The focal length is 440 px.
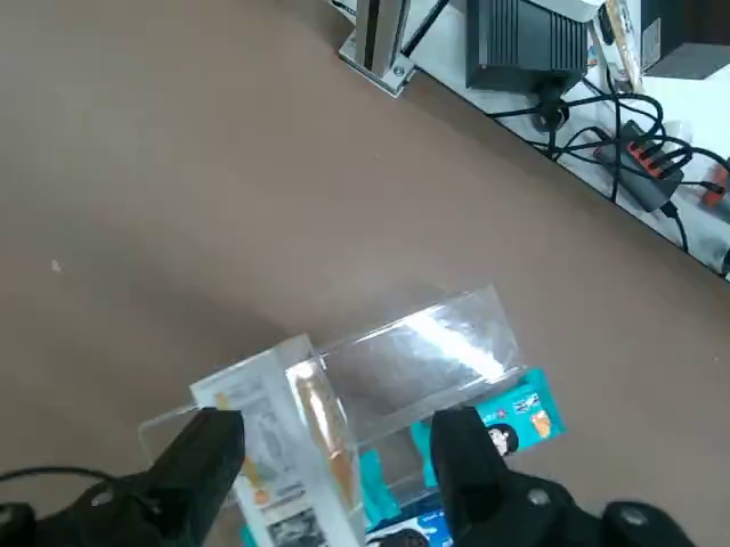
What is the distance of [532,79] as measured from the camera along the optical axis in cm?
48.8

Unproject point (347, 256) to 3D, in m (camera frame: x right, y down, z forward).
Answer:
(-0.024, -0.024, 0.491)

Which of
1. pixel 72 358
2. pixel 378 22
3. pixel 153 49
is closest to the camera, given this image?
pixel 378 22

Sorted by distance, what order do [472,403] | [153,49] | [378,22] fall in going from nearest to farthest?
[472,403], [378,22], [153,49]

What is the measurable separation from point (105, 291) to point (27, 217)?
117 millimetres

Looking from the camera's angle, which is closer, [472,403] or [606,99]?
[472,403]

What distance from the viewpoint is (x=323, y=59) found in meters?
0.507

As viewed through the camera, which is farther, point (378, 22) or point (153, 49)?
point (153, 49)

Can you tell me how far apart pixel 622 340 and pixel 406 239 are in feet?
0.897

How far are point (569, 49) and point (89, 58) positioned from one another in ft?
1.742

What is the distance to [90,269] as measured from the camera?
47.3cm

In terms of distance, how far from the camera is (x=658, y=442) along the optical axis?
1.628 ft

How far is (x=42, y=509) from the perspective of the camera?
1.482 feet

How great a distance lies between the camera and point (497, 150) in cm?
51.1

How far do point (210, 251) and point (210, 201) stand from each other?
0.056m

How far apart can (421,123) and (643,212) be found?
0.283m

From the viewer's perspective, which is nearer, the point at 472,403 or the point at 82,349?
the point at 472,403

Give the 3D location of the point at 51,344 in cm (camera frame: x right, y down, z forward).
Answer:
(-33.7, 7.1, 46.5)

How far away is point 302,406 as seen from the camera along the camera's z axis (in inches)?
7.13

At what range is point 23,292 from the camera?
467 mm

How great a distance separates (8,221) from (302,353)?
0.422 m

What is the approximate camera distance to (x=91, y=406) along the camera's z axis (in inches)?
18.22

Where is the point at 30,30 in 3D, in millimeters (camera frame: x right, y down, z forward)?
(-377, -277, 490)
